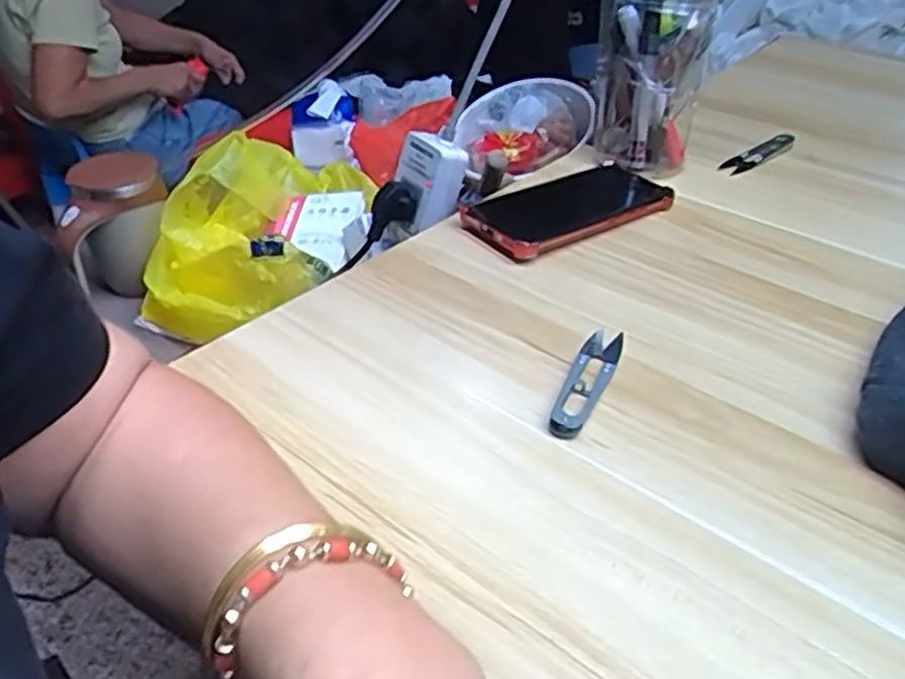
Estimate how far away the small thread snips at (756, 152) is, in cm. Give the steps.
Edges: (719, 170), (792, 134)
Real size parallel to the image plane ≈ 7.6 cm
Size in pixels = √((792 - 719)² + (170 - 134)²) = 81 px
Focal length ≈ 750 px
Distance from the camera = focal length · real size / size in pixels = 750 · 7.6 / 81 = 70.4 cm
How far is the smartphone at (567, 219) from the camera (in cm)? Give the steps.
Edges: (485, 242), (670, 187)
Real size parallel to the image plane ≈ 15.4 cm
Size in pixels = √((670 - 485)² + (242 - 187)²) = 193 px
Distance from the camera = focal length · real size / size in pixels = 750 · 15.4 / 193 = 59.8 cm
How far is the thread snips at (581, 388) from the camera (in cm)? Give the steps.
Edges: (620, 331), (566, 440)
Real size parallel to the image plane ≈ 7.0 cm
Size in pixels = √((620 - 566)² + (440 - 331)²) = 122 px
Distance from the camera = focal length · real size / size in pixels = 750 · 7.0 / 122 = 43.0 cm
